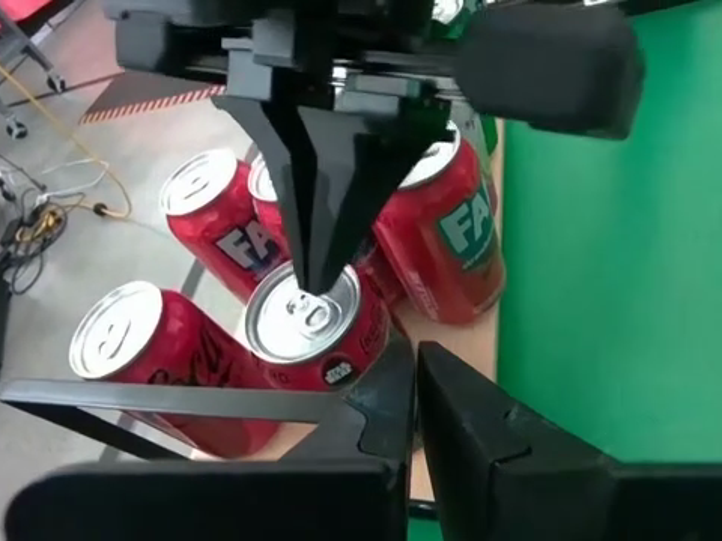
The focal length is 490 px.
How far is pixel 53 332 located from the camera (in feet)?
6.54

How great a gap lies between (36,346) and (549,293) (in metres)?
2.20

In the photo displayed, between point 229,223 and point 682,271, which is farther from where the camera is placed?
point 682,271

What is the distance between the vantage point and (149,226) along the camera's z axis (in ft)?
7.20

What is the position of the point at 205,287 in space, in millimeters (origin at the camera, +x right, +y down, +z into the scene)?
(-578, 65, 1820)

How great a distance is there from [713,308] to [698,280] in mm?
23

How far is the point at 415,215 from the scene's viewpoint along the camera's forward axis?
9.24 inches

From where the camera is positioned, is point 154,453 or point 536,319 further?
point 536,319

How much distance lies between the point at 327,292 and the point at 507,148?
32.8 cm

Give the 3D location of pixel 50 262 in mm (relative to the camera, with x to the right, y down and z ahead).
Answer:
(-1479, -39, 2327)

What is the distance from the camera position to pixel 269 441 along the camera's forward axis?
12.09 inches

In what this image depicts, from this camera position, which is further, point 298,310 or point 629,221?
point 629,221

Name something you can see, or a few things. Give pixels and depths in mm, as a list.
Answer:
- red can (313, 346): 192 mm

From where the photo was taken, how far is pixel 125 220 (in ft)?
7.54

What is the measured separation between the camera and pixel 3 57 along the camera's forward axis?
11.693 feet

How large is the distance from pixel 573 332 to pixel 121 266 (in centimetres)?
211.6

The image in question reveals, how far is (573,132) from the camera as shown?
113 mm

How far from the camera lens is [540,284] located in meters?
0.36
